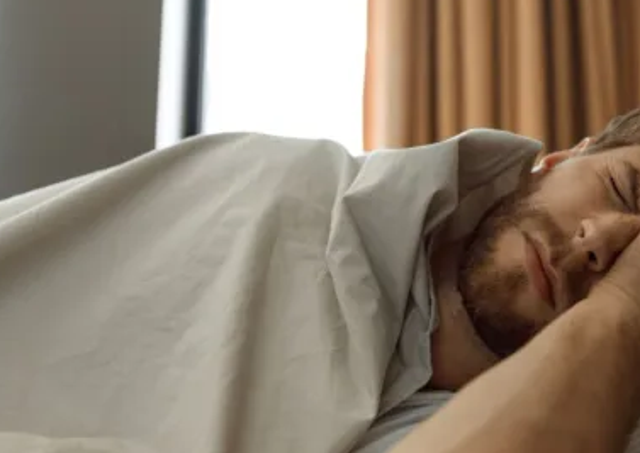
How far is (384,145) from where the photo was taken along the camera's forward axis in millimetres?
1788

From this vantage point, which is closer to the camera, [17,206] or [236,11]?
[17,206]

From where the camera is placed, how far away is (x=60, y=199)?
2.97 feet

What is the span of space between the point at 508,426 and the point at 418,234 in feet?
1.12

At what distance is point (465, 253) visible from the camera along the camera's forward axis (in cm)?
100

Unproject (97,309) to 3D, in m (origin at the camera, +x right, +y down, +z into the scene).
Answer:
(-0.19, 0.07, 0.85)

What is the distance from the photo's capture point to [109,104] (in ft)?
5.89

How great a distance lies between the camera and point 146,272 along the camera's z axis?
873 millimetres

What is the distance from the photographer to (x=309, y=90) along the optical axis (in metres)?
2.07

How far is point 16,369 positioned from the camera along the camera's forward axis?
813 mm

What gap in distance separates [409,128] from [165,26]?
1.62ft

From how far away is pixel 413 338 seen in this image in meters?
0.90

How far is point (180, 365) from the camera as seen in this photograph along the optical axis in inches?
31.7

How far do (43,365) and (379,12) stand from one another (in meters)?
1.26

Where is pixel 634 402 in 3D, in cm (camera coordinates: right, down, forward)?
(22, 12, 66)

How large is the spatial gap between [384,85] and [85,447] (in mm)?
1223

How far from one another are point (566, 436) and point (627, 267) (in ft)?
0.79

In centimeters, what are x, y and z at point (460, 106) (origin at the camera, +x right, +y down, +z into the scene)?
(27, -23, 183)

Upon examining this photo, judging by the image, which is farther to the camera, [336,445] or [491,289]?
[491,289]

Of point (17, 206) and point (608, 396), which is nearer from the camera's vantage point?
point (608, 396)

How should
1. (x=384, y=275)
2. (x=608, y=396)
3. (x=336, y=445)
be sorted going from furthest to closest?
(x=384, y=275) → (x=336, y=445) → (x=608, y=396)

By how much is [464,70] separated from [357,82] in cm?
31

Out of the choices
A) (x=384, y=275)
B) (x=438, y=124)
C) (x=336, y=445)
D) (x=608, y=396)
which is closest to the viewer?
(x=608, y=396)
